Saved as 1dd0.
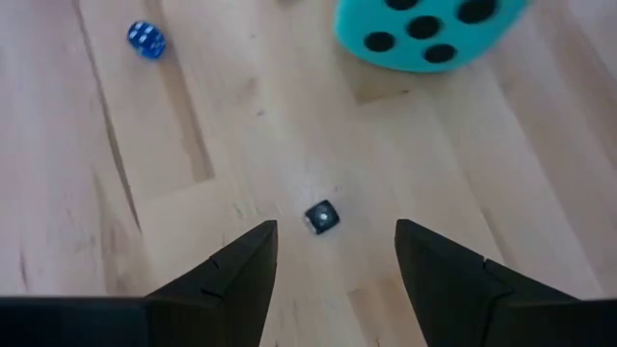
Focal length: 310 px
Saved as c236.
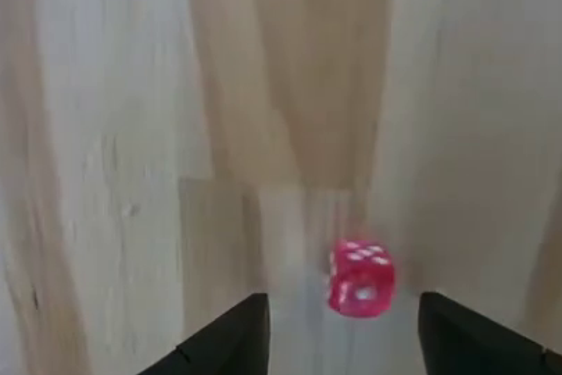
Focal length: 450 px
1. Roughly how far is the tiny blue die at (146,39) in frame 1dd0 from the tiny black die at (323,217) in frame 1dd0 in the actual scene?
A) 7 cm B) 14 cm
B
